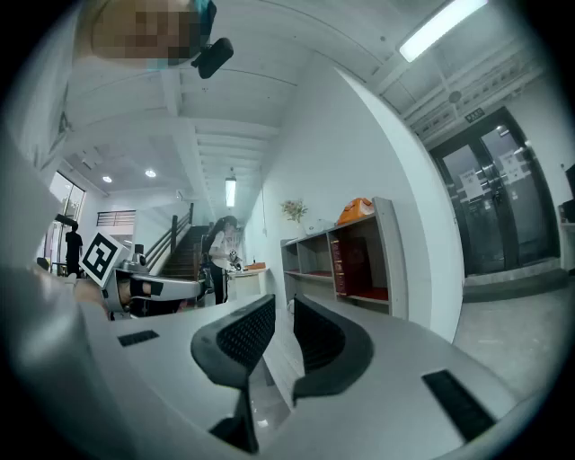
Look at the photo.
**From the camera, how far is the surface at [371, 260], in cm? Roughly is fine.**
52 cm

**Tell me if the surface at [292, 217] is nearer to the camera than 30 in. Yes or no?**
no

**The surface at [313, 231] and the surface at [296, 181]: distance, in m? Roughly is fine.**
0.58 m

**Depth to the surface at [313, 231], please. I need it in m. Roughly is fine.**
0.75 m

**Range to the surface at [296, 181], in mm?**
1137 mm

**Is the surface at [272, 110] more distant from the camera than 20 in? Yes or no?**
yes

